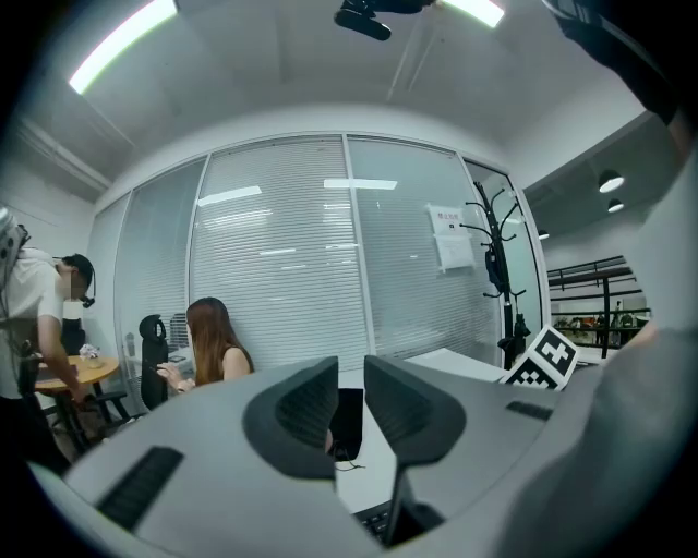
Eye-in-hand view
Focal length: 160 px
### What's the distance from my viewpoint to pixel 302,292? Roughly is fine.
About 33 inches.

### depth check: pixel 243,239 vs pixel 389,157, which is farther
Pixel 389,157.

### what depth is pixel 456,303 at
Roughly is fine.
About 37 inches.

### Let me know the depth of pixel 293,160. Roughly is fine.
About 36 inches.

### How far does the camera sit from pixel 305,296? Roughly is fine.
About 33 inches.

